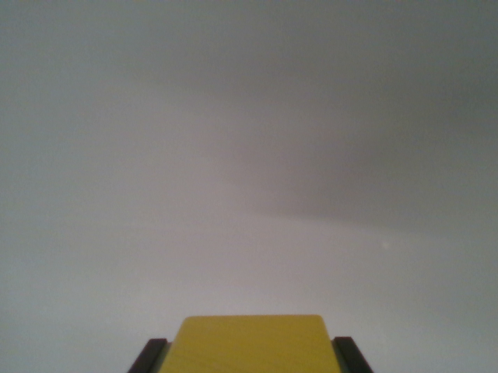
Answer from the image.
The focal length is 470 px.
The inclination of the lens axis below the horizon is 83°.
